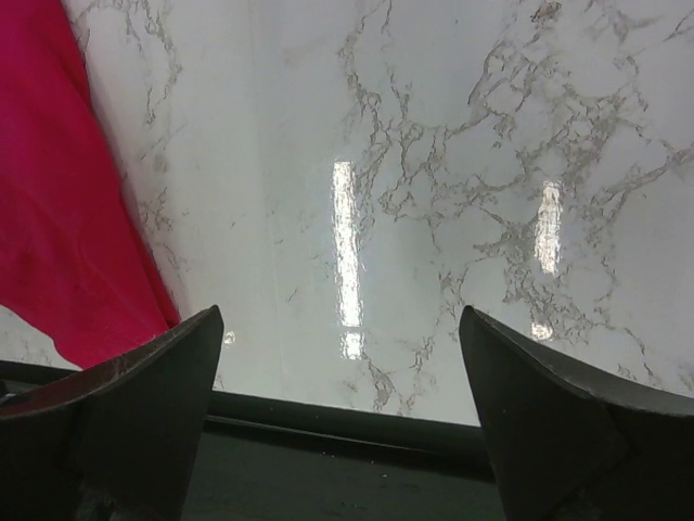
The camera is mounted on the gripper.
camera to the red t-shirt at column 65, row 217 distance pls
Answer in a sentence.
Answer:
The depth of the red t-shirt at column 65, row 217 is 294 millimetres.
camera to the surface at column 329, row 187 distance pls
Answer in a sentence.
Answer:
The depth of the surface at column 329, row 187 is 256 millimetres.
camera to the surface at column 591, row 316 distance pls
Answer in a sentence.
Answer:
The depth of the surface at column 591, row 316 is 225 millimetres.
